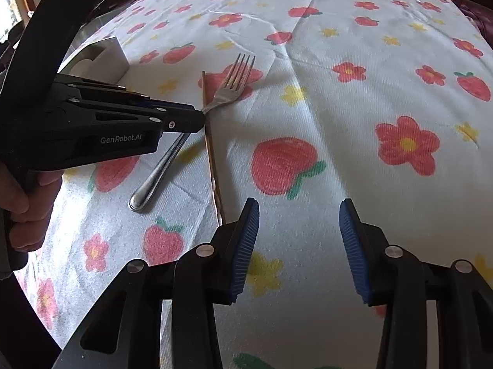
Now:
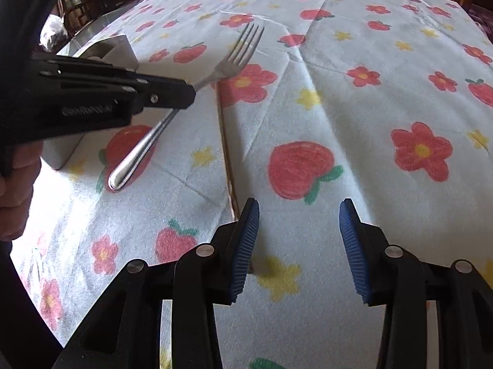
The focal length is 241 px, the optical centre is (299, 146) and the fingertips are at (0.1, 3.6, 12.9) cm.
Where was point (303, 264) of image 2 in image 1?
[284, 259]
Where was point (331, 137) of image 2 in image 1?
[314, 132]
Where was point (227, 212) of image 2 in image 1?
[210, 209]
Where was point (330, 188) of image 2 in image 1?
[313, 183]
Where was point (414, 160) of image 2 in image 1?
[399, 154]
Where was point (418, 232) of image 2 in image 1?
[403, 227]
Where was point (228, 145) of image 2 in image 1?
[212, 143]
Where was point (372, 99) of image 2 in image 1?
[357, 94]
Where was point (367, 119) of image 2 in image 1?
[351, 113]
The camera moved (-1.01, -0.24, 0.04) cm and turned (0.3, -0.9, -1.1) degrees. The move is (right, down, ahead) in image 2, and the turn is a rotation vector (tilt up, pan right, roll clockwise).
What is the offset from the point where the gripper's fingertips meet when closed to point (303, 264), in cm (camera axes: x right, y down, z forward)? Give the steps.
In image 1: (284, 259)
Lens distortion: too large to triangulate
Estimated depth ≈ 12.8 cm
Right of the camera ≈ 0.2 cm
Down from the camera ≈ 6.8 cm
From the fingertips = (right, down, depth) - fingertips = (0.2, 6.8, 12.8) - (0.1, 3.6, 12.9) = (0.1, 3.2, -0.1) cm
Between the fingers? no
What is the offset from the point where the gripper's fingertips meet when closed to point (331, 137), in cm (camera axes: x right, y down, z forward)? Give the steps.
In image 1: (314, 132)
Lens distortion: small
With the camera's turn undone = (314, 132) rotated by (-0.3, 0.9, 1.1) degrees = (318, 134)
Shift in x = 318 - 331 = -13 px
Pixels from centre = 318 - 299 = 19 px
Depth = (focal length · move right - pixels from centre · move ahead) / shift = (241 · (-1.01) - 19 · 0.04) / (-13) = (-243.41 - 0.76) / (-13) = -244.17 / (-13) = 18.8 cm
Right of the camera = (x - centre x) · depth / focal length = (331 - 299) · 18.8 / 241 = 2.5 cm
Down from the camera = (y - centre y) · depth / focal length = (137 - 146) · 18.8 / 241 = -0.7 cm
From the fingertips = (right, down, depth) - fingertips = (2.5, -0.7, 18.8) - (0.1, 3.6, 12.9) = (2.4, -4.3, 5.9) cm
Between the fingers? no
